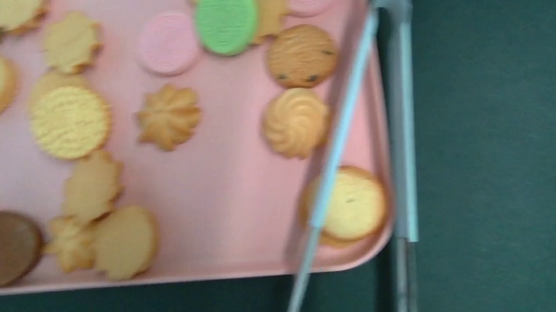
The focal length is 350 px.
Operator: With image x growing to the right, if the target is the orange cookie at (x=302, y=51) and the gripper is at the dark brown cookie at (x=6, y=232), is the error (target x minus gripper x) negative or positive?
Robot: positive
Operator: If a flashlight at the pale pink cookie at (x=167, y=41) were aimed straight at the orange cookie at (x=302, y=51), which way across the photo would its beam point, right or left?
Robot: right
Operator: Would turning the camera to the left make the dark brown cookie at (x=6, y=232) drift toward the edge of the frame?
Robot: no
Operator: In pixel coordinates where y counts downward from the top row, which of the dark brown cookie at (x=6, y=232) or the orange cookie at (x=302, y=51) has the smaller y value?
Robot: the orange cookie
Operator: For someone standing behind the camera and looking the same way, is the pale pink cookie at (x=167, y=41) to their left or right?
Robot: left
